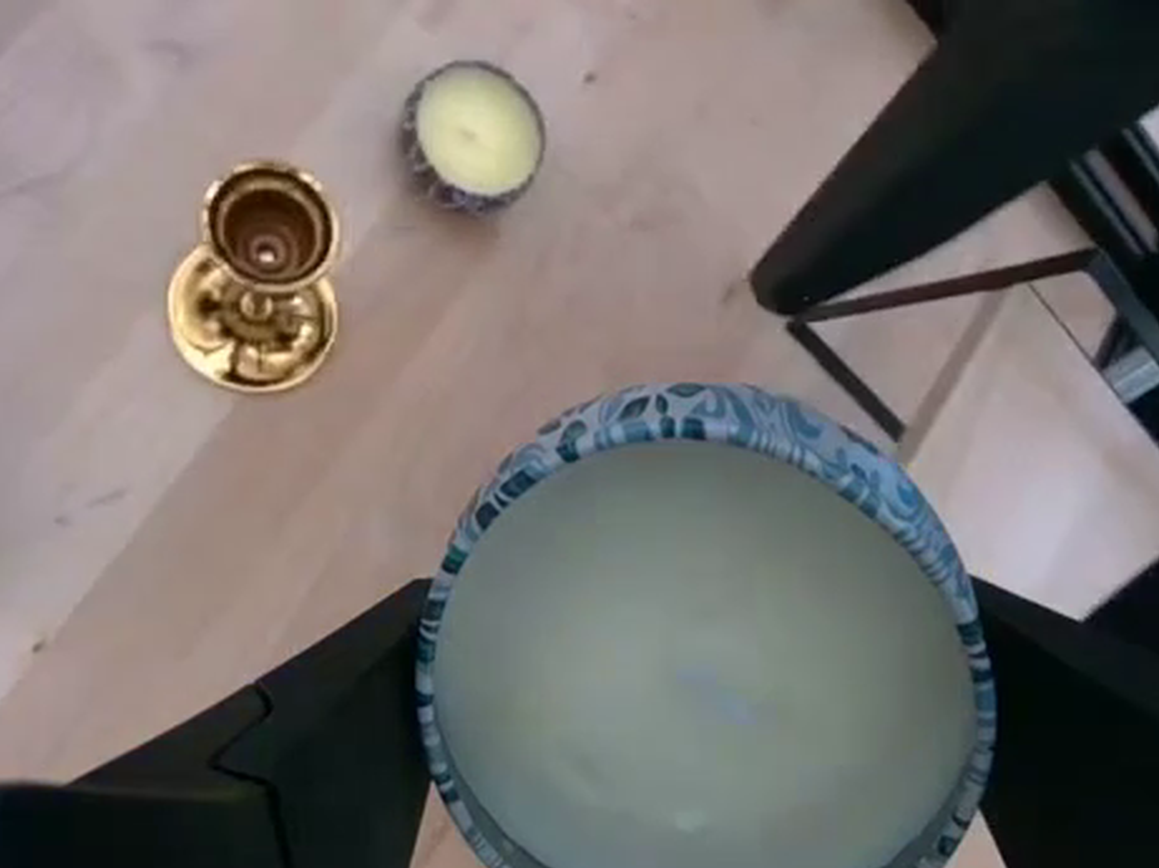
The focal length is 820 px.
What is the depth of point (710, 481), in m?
0.081
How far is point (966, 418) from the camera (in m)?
0.320
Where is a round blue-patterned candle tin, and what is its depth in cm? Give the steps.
Location: (710, 660)
Edges: (418, 644), (986, 644)
Size in the image = 986 - 418 = 568 px
True size ≈ 5.8 cm
Depth = focal length * true size / size in the image = 820 * 5.8 / 568 = 8.4 cm
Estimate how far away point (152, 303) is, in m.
0.329
